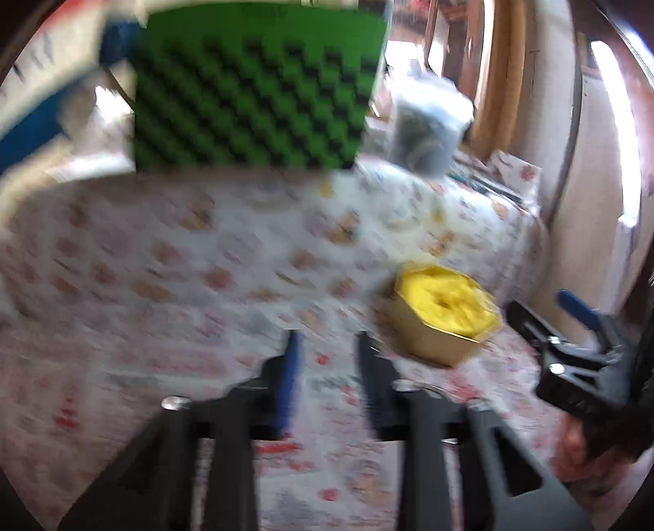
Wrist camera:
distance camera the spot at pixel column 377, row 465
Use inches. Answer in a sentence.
The distance from the camera to the spot at pixel column 377, row 465 is 5.1 in.
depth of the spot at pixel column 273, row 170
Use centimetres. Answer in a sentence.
Looking through the camera, the spot at pixel column 273, row 170 is about 18.2 cm away.
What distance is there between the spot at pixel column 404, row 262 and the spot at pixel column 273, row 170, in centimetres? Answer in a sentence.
A straight line from the spot at pixel column 404, row 262 to the spot at pixel column 273, row 170 would be 17.5 cm long.
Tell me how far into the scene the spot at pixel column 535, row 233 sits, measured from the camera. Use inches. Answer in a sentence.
Looking through the camera, the spot at pixel column 535, row 233 is about 12.1 in away.
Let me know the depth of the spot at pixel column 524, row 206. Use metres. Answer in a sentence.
The spot at pixel column 524, row 206 lies at roughly 0.308 m from the camera.
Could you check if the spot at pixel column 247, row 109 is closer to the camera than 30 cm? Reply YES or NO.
YES
